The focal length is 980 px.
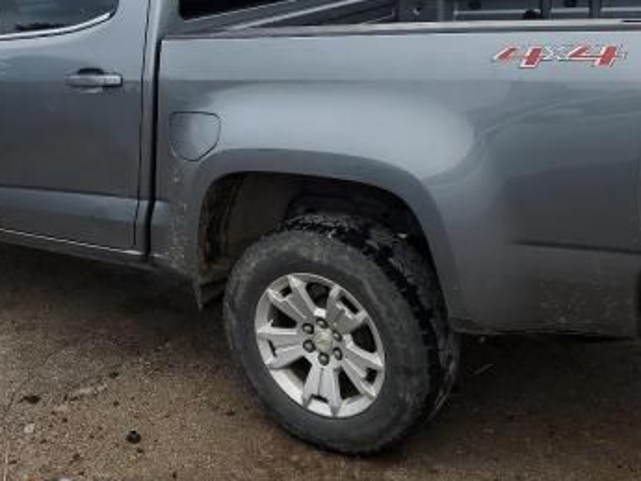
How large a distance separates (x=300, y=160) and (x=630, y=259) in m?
1.01

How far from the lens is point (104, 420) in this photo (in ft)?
11.9

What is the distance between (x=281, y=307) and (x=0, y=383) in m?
1.40

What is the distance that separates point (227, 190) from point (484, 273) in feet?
3.34

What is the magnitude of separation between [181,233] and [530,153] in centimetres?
134

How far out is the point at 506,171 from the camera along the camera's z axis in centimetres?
268

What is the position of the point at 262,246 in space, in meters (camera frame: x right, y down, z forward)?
(-0.19, 0.02, 3.24)

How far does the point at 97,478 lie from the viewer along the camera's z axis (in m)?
3.26

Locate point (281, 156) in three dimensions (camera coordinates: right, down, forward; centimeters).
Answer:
(-12, -26, 306)

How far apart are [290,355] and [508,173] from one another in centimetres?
103

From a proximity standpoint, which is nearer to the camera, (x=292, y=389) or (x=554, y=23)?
(x=554, y=23)

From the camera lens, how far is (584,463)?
129 inches

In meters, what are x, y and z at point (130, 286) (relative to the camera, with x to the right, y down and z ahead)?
(-0.96, 0.24, 4.95)

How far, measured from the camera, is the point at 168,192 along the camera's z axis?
3.45 metres

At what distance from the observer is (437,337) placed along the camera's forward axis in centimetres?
304

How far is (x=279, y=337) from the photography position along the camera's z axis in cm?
330

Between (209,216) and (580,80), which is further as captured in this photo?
(209,216)

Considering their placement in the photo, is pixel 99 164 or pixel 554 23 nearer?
pixel 554 23

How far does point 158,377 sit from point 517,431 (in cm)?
143

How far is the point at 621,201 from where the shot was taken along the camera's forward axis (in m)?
2.56

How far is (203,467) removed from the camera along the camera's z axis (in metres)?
3.32
